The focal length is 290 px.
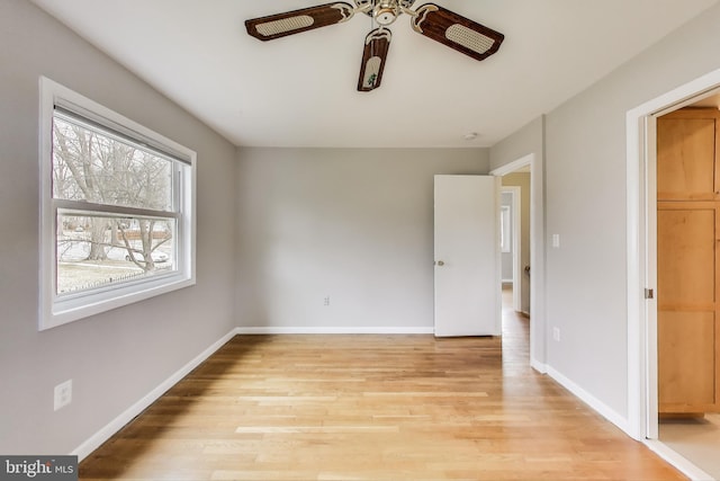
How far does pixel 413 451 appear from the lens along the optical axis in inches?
65.2

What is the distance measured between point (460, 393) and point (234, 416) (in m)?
1.68

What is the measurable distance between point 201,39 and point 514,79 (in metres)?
2.01

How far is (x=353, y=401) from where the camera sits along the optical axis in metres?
2.15

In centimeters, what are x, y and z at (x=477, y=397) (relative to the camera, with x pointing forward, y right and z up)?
(221, 91, -121)

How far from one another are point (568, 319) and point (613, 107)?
1.58m

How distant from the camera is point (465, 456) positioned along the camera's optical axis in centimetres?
162

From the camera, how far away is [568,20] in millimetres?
1459

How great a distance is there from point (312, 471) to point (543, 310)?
2.28 m

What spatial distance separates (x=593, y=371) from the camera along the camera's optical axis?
208 cm

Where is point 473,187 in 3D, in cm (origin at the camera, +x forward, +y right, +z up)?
(348, 138, 64)

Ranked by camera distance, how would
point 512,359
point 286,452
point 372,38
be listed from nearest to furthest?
point 372,38
point 286,452
point 512,359

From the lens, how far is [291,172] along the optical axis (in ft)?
11.8

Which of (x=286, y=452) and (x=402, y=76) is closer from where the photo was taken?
(x=286, y=452)

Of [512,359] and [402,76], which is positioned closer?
[402,76]

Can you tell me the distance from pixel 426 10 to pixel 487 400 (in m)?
2.47

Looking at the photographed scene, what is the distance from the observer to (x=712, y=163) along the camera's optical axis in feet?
5.98

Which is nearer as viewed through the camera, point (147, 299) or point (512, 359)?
point (147, 299)

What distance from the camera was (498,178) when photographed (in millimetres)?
3521

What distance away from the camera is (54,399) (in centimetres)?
144

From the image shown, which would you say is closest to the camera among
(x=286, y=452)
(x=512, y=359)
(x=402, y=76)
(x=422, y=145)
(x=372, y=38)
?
(x=372, y=38)

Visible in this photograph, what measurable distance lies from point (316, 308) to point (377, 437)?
6.55ft

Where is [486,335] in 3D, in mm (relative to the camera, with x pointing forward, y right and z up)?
(3500, 1548, -1156)
